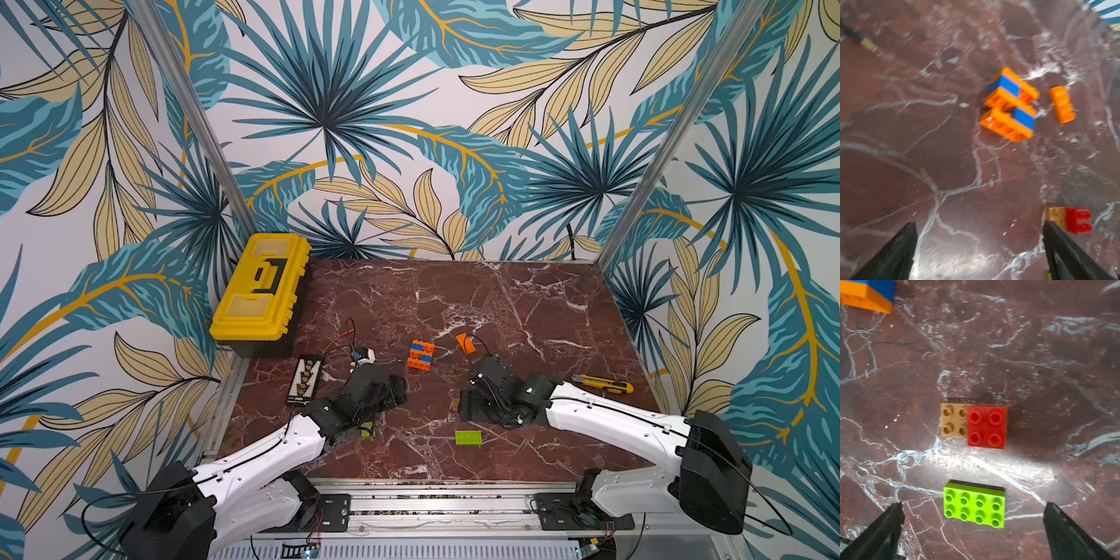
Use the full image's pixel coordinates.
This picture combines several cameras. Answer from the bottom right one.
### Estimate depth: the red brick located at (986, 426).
The camera is 5.1 inches from the red brick located at (986, 426).

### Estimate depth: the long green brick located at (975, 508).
The camera is 6.5 inches from the long green brick located at (975, 508).

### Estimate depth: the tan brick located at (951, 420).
The camera is 6.2 inches from the tan brick located at (951, 420).

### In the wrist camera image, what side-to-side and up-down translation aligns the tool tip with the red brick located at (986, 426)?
Move 0.4 inches to the right and 1.0 inches up.

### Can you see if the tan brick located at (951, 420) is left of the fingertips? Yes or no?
Yes

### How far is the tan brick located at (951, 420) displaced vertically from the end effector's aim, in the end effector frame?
Move 0.7 inches up.

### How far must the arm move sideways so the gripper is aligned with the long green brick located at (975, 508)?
Looks like 0.1 inches to the right.

